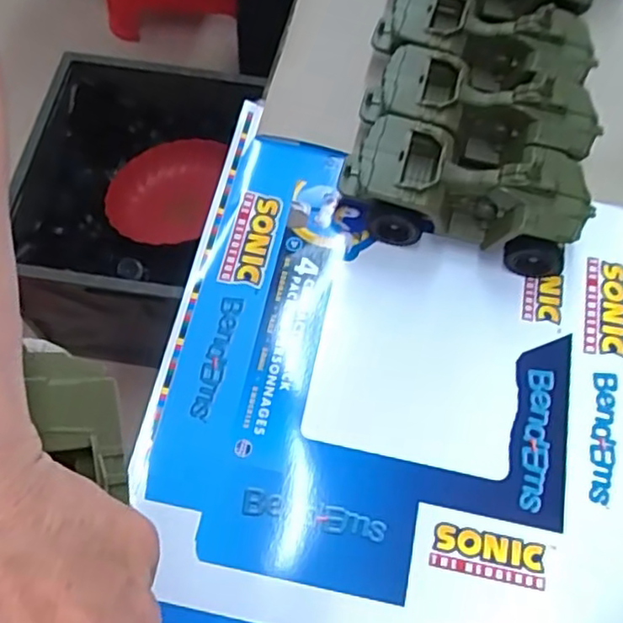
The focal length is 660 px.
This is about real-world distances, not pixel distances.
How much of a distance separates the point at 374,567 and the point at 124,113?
0.96m

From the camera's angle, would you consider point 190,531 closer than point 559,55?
Yes

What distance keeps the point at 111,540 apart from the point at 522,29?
0.54 m

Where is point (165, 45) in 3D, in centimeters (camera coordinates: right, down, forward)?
(-34.8, -63.4, 156.8)

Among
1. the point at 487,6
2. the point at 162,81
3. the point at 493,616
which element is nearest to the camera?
the point at 493,616

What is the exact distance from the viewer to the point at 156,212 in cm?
116.6

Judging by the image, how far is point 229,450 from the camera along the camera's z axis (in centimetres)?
47.3

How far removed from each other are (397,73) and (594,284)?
0.776 feet

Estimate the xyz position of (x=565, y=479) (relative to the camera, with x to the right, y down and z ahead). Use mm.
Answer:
(183, 121, 473)

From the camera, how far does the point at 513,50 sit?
1.887 ft

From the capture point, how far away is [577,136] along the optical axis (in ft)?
1.71

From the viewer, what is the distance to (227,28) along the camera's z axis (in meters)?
1.49

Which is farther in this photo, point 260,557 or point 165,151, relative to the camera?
point 165,151

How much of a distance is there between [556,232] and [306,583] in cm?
30.4

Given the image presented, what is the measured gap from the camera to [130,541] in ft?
0.60

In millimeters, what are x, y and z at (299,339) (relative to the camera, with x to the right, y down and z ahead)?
(-9, 22, 505)

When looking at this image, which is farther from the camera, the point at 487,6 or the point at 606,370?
the point at 487,6

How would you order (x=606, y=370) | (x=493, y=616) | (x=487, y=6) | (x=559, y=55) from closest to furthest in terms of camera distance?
(x=493, y=616)
(x=606, y=370)
(x=559, y=55)
(x=487, y=6)

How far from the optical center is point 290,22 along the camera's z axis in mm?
642

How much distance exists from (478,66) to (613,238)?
0.639 ft

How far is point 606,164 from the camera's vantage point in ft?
1.99

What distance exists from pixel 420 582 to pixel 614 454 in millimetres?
171

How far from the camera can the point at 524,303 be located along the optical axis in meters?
0.53
